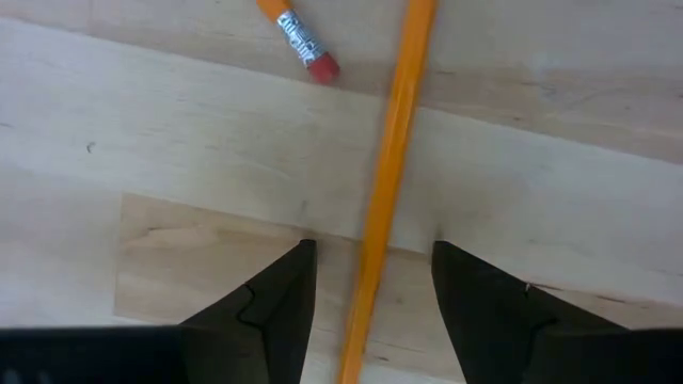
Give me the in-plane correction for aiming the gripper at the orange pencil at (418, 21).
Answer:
right 1.0 cm, then up 6.8 cm
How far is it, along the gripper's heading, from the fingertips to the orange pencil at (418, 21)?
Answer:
around 1.0 cm
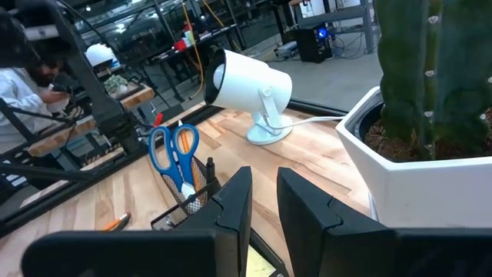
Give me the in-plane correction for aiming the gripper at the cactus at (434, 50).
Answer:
right 10.1 cm, then up 5.2 cm
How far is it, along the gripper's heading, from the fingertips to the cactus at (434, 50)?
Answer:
around 5.9 cm
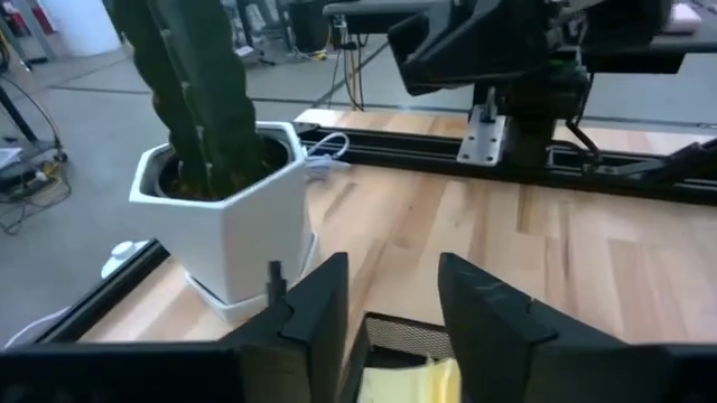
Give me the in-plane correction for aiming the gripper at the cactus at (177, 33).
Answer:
left 12.1 cm, then up 7.9 cm
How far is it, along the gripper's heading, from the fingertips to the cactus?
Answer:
around 14.1 cm
